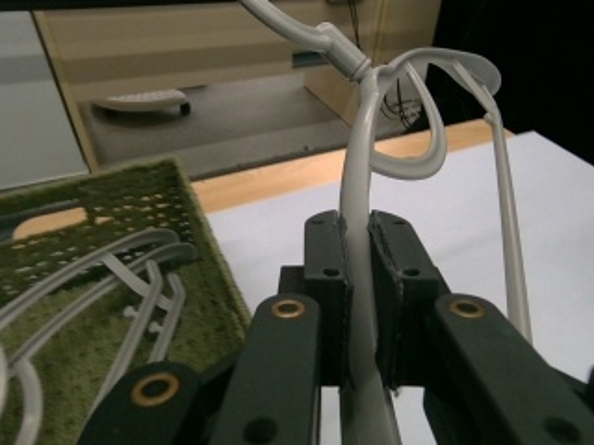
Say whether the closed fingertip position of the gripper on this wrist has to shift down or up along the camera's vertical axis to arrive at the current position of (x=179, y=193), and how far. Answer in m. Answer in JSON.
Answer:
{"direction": "up", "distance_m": 0.034}

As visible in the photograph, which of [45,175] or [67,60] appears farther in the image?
[45,175]

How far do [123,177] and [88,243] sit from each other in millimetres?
76

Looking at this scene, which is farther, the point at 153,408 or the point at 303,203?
the point at 303,203

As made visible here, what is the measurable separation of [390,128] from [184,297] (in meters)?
1.787

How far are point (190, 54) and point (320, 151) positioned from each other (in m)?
0.655

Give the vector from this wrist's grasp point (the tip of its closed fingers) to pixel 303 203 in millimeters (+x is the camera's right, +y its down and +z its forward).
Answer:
(-6, -32, 399)

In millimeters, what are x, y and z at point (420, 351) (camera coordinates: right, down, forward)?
(23, 24, 73)

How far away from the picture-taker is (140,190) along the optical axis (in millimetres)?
367

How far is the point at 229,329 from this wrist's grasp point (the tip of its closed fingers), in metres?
0.248

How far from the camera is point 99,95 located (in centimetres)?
134.1

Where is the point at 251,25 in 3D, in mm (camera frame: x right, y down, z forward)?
(-158, -695, 1417)

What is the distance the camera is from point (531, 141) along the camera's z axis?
667mm

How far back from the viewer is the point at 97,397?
0.307 m

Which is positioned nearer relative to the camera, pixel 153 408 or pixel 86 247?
pixel 153 408

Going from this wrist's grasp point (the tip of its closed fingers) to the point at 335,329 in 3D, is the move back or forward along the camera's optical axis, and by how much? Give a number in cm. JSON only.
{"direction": "back", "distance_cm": 3.6}

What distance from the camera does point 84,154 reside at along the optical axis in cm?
140.3

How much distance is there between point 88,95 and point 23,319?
117.2 cm

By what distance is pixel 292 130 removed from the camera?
1.884 m

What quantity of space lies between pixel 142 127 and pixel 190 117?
0.219 metres

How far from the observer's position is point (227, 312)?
316mm

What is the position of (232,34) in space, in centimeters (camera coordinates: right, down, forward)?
(-22.1, -65.6, 140.7)

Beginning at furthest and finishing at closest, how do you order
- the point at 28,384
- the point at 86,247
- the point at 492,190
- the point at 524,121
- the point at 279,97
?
the point at 279,97
the point at 524,121
the point at 492,190
the point at 86,247
the point at 28,384

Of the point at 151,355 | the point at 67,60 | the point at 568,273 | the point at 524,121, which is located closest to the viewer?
the point at 151,355

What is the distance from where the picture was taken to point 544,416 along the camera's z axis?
1.78 inches

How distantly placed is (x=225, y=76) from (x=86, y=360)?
4.369ft

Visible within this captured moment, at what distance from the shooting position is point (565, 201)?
1.787 feet
